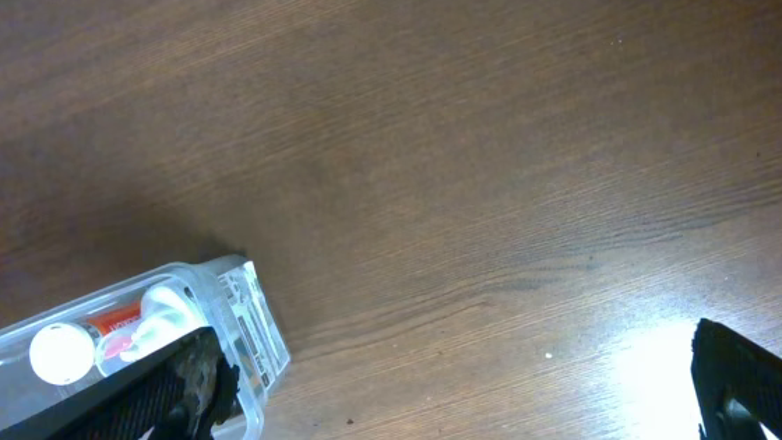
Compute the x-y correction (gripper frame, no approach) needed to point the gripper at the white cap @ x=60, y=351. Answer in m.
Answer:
0.212 metres to the left, then 0.116 metres down
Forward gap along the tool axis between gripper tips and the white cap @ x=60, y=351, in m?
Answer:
0.116 metres
